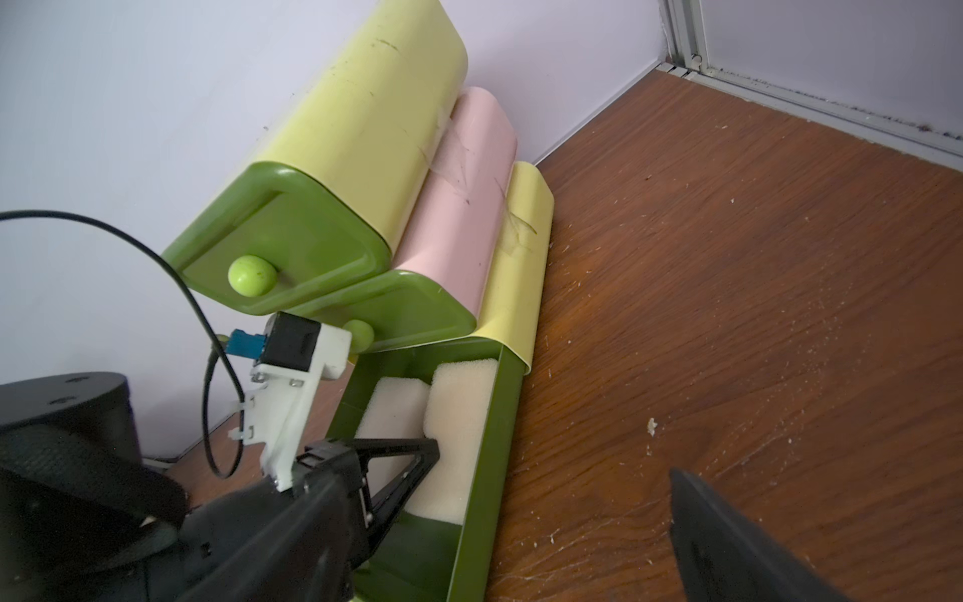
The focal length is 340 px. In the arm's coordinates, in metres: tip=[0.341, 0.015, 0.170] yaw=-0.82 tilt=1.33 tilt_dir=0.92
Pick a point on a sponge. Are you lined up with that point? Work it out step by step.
Sponge: pixel (463, 383)
Spot straight below the gripper: (651, 585)
Offset right in the picture: about -0.109 m
Offset up in the picture: about 0.137 m
Picture right, in the arm's axes = (cos(yaw), sin(yaw)) = (cos(-0.82), sin(-0.82)) = (0.682, -0.731)
Picture up, in the arm's axes = (-sin(yaw), cos(yaw)) = (0.731, 0.682)
Move = offset right * picture right + offset up * picture up = -0.109 * (0.682, -0.731) + 0.137 * (0.731, 0.682) = (0.026, 0.173) m
New position = tip + move = (0.341, 0.015) + (0.026, 0.173) = (0.367, 0.188) m
Distance to move = sqrt(0.026^2 + 0.173^2) = 0.175 m
Lined up (within 0.02 m)? 0.175 >= 0.02, so no
